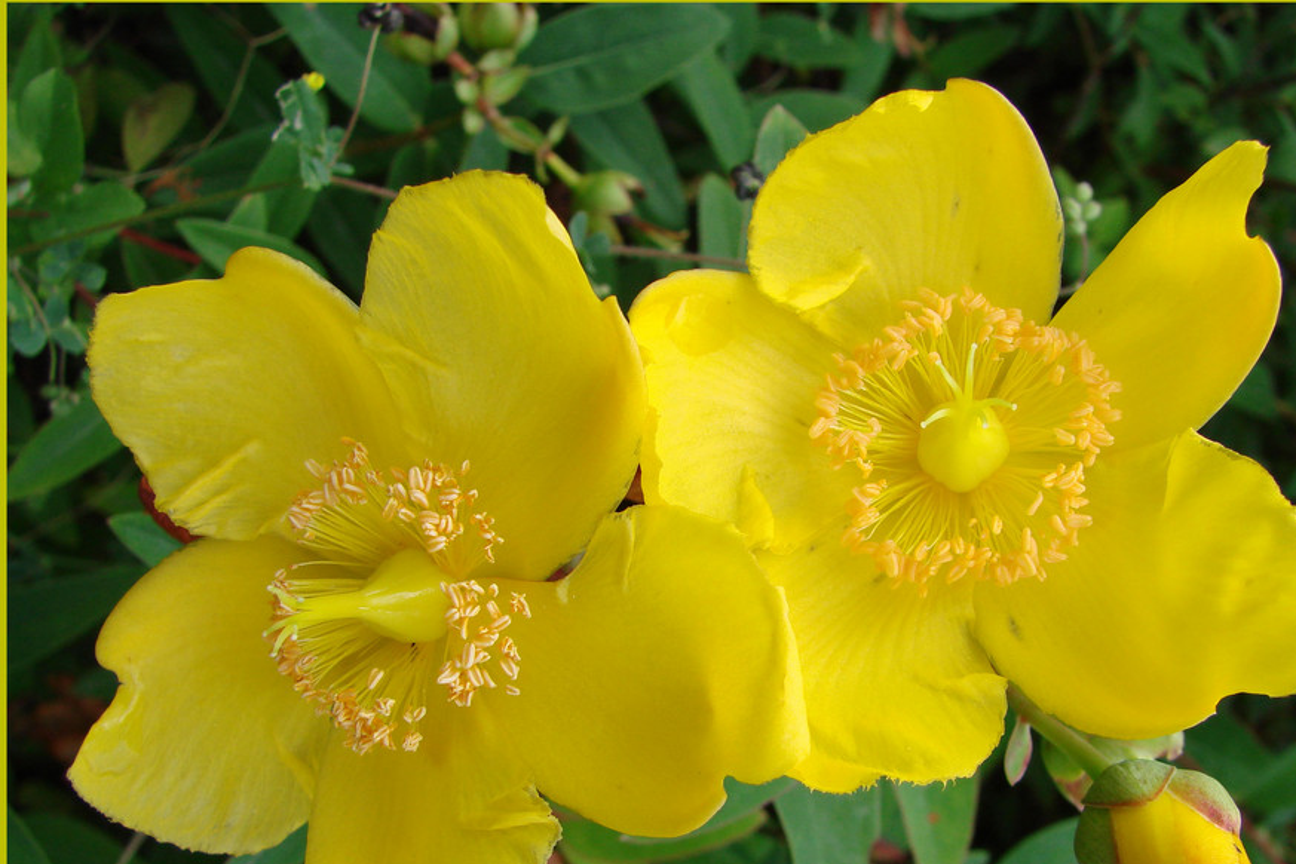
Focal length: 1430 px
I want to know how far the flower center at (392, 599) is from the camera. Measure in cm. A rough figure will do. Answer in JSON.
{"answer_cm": 12}
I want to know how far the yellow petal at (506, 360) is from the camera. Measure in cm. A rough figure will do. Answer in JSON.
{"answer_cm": 11}
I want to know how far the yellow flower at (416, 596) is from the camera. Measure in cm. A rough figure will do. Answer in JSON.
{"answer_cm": 12}
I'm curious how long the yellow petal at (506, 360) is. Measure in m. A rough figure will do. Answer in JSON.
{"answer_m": 0.03}
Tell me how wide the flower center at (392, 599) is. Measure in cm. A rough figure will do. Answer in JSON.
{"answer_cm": 2}
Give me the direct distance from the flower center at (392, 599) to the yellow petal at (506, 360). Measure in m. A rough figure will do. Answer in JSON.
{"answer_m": 0.02}
